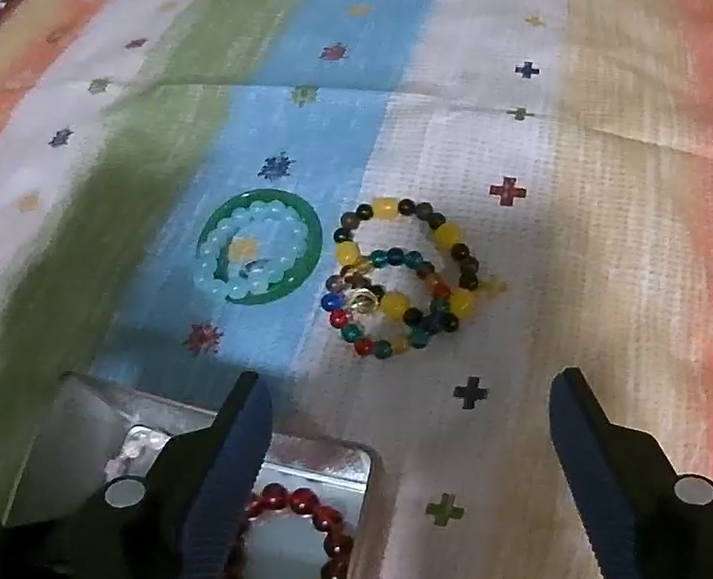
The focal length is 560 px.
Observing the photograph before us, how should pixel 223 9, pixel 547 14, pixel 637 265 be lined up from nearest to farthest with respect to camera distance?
pixel 637 265, pixel 547 14, pixel 223 9

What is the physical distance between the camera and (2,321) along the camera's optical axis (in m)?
0.31

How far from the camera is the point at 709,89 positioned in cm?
31.6

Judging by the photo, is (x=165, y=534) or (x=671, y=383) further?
(x=671, y=383)

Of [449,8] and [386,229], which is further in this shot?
[449,8]

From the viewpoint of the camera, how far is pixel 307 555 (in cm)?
22.3

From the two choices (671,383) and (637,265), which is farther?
(637,265)

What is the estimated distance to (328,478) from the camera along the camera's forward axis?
0.23m

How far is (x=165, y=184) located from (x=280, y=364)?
151mm

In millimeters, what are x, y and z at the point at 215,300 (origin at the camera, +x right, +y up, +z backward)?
(-77, -7, -299)

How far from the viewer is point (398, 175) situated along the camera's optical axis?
315 mm

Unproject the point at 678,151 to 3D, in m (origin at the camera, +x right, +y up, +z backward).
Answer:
(0.196, 0.083, -0.294)

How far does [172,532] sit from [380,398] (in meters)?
0.19

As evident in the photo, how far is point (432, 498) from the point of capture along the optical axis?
231 millimetres

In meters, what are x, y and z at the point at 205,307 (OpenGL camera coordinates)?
(-0.082, -0.010, -0.297)

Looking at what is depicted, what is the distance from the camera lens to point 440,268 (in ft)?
0.93

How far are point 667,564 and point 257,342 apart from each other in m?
0.24

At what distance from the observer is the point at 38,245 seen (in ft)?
1.09

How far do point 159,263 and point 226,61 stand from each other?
0.18 metres

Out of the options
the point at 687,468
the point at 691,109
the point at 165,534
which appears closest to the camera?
the point at 165,534

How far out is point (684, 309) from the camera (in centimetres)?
25.3

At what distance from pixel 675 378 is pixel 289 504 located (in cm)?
19.0

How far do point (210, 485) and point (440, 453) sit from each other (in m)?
0.17
